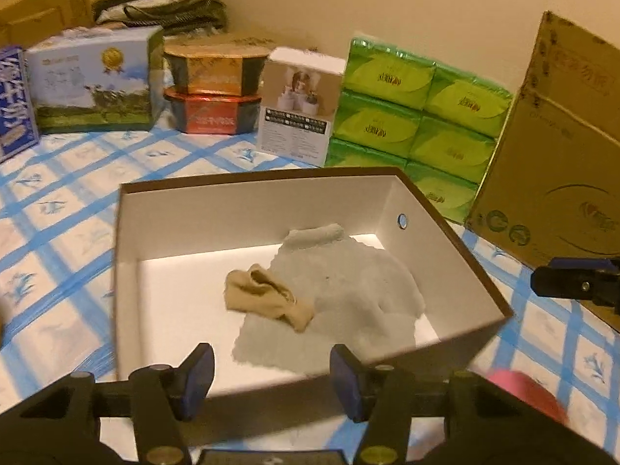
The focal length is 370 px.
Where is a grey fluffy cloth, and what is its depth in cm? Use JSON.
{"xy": [368, 300], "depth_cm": 41.2}
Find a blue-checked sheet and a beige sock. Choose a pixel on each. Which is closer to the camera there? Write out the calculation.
Blue-checked sheet: pixel (33, 225), depth ≈ 46.6 cm
Beige sock: pixel (251, 291), depth ≈ 40.4 cm
Compare the depths: 40.4 < 46.6
Answer: beige sock
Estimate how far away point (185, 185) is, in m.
0.38
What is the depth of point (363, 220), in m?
0.49
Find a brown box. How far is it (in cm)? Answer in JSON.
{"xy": [580, 178], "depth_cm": 38.4}
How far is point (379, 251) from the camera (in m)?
0.49
